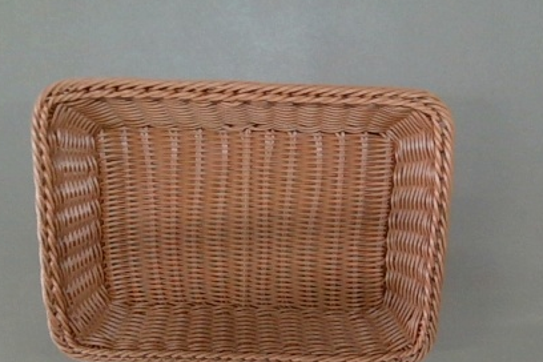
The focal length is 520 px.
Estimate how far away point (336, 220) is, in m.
0.49
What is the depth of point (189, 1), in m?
0.46
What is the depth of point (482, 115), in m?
0.47
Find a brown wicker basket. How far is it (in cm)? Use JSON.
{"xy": [228, 224], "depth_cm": 49.1}
